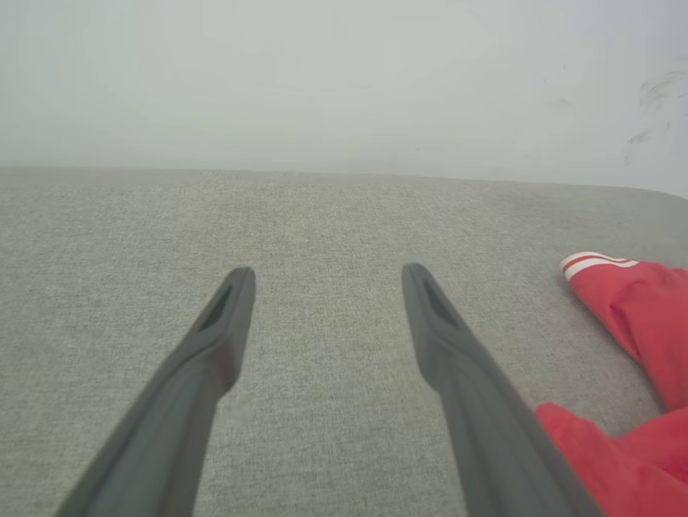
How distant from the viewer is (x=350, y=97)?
550 millimetres

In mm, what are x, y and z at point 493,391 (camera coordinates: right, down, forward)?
(27, 24, 67)

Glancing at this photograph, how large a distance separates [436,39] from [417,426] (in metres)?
0.53

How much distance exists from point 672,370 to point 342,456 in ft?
0.68

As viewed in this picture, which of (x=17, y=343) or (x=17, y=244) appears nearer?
(x=17, y=343)

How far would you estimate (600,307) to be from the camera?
260 mm

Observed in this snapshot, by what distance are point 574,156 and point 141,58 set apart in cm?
73.9

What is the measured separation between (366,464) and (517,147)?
636 millimetres

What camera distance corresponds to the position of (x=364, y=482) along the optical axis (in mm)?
178

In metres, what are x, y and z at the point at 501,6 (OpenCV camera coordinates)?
(0.224, -0.359, 0.507)

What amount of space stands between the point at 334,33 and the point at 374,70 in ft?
0.25

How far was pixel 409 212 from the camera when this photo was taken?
37.3 cm

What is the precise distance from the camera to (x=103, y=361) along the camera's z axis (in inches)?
8.11

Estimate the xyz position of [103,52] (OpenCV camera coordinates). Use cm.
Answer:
(-31.1, -26.6, 46.1)

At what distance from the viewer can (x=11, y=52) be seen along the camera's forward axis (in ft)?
1.45

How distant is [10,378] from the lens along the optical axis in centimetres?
19.2

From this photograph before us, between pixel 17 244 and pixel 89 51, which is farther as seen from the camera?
pixel 89 51

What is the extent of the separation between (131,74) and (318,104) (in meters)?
0.26

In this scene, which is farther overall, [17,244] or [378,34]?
[378,34]

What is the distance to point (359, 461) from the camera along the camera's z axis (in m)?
0.18

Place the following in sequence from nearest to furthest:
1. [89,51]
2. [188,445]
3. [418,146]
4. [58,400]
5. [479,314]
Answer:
[188,445] → [58,400] → [479,314] → [89,51] → [418,146]

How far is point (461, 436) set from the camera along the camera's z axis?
6.8 centimetres

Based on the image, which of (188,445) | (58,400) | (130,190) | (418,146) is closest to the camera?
(188,445)
